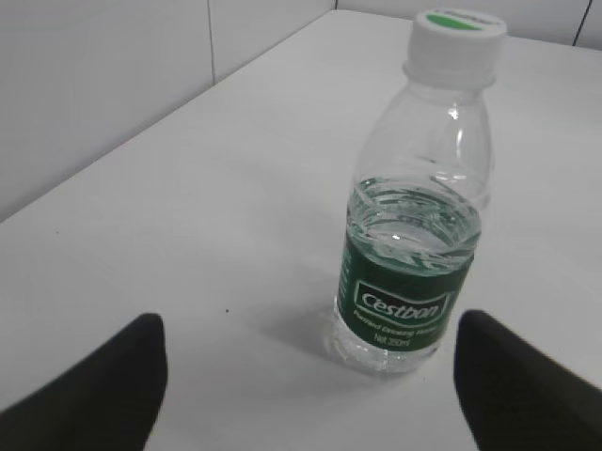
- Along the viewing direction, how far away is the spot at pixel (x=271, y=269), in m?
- Depth: 0.317 m.
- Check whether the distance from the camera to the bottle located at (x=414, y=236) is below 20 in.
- Yes.
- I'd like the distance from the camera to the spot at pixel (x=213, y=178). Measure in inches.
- 15.7 in from the camera.
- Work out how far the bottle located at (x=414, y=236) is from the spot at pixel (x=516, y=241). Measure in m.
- Somewhere around 0.188 m.
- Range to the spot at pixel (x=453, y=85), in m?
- 0.175 m or so.
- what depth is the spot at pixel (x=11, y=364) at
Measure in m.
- Its depth is about 0.252 m.
